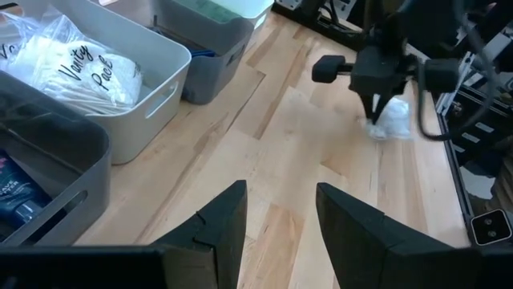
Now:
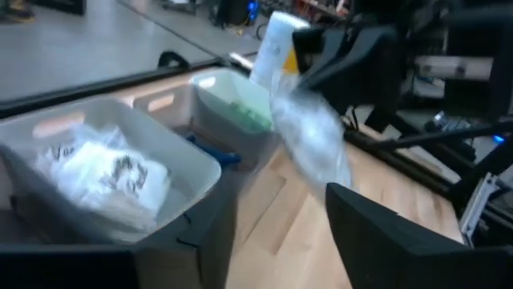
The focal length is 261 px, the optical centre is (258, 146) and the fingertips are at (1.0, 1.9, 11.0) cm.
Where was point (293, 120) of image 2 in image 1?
out of view
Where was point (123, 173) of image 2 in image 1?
[83, 65]
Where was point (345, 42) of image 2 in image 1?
out of view
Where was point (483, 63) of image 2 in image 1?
out of view
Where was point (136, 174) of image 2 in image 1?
[100, 66]
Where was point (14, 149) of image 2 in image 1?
out of view
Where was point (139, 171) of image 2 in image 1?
[103, 63]
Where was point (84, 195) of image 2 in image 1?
[45, 87]
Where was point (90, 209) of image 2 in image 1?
[56, 102]
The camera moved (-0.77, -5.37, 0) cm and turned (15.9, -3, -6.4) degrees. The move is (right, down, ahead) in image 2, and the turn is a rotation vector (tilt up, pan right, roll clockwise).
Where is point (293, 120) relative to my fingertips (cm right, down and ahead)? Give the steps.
In image 1: out of view, so can't triangulate
Depth ≈ 16.6 cm
Right of the camera = (x - centre x) · depth / focal length = (293 - 258) · 16.6 / 261 = 2.2 cm
Down from the camera = (y - centre y) · depth / focal length = (120 - 146) · 16.6 / 261 = -1.7 cm
From the fingertips = (right, down, depth) - fingertips = (2.2, -1.7, 16.6) - (1.0, 1.9, 11.0) = (1.2, -3.6, 5.6) cm
Between the fingers? no
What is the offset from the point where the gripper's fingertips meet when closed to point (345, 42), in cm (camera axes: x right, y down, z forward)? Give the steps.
In image 1: out of view, so can't triangulate
Depth ≈ 20.7 cm
Right of the camera = (x - centre x) · depth / focal length = (345 - 258) · 20.7 / 261 = 6.9 cm
Down from the camera = (y - centre y) · depth / focal length = (42 - 146) · 20.7 / 261 = -8.2 cm
From the fingertips = (right, down, depth) - fingertips = (6.9, -8.2, 20.7) - (1.0, 1.9, 11.0) = (5.9, -10.1, 9.7) cm
Between the fingers? no
